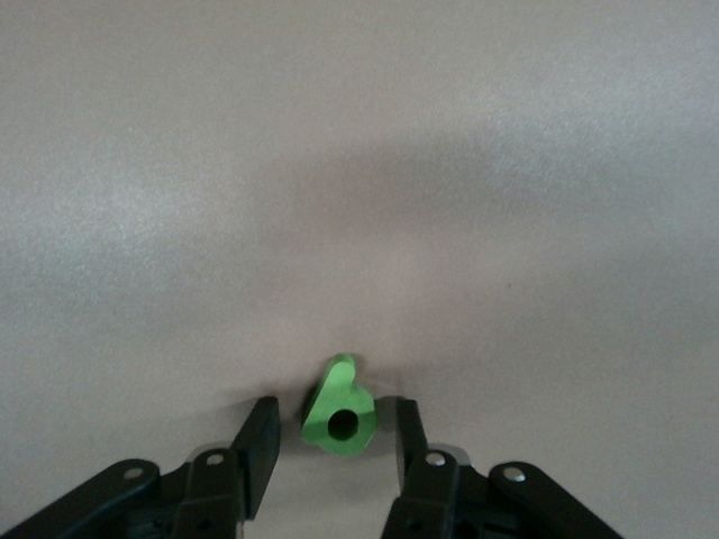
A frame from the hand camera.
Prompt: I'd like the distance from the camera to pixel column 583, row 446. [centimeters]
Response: It's 16.3 centimeters away.

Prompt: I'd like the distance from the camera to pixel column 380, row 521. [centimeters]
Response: It's 16.4 centimeters away.

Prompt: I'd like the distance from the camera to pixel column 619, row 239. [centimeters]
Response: It's 15.1 centimeters away.

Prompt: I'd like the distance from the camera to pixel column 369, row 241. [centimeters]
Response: It's 14.7 centimeters away.

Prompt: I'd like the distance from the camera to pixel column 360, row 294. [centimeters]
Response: It's 15.0 centimeters away.

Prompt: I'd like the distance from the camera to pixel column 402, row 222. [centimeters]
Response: It's 14.7 centimeters away.

